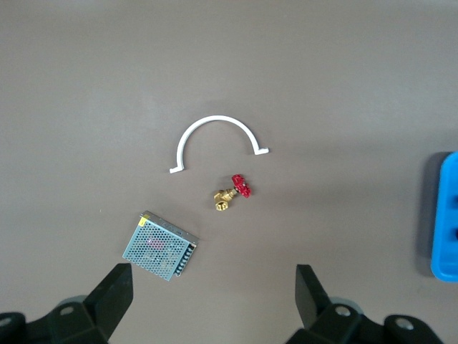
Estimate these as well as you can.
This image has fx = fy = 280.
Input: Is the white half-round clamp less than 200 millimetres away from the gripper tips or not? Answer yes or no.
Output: no
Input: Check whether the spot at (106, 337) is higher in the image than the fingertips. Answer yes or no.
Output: no
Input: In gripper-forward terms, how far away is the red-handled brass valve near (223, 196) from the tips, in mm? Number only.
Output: 386
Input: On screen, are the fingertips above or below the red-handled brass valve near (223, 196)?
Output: below
